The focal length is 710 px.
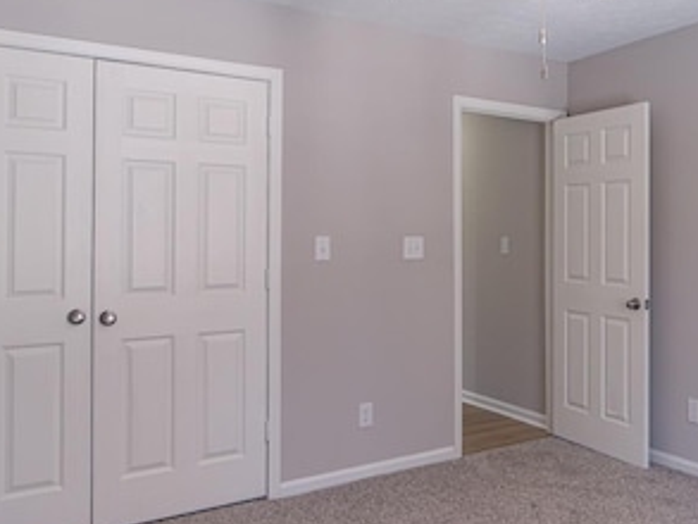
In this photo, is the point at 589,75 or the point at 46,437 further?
the point at 589,75

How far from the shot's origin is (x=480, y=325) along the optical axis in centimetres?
516

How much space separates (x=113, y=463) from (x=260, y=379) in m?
0.69

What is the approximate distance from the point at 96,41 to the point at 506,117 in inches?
96.5

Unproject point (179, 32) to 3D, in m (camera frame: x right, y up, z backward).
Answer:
(-0.72, 1.03, -3.27)

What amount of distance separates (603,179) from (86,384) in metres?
2.73

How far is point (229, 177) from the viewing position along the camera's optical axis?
340 cm

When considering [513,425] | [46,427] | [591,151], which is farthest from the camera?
[513,425]

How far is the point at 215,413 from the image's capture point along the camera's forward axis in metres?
3.42

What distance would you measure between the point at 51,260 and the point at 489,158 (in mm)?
2994

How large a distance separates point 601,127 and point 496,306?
1631 millimetres

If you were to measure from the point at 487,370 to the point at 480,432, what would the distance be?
0.73 meters

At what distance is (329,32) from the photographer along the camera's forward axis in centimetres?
355

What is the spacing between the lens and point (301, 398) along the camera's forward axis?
357 centimetres

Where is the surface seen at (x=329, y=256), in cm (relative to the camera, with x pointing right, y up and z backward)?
(-7, 4, -360)

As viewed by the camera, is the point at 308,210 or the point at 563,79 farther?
the point at 563,79

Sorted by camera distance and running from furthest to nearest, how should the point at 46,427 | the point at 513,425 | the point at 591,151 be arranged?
the point at 513,425, the point at 591,151, the point at 46,427

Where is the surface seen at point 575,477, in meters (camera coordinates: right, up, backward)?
(1.16, -1.09, -3.53)

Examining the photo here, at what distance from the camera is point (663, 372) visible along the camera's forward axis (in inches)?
144

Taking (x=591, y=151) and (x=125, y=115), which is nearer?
(x=125, y=115)

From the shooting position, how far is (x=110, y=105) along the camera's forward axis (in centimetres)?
316

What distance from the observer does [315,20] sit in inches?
139

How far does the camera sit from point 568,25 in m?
3.45
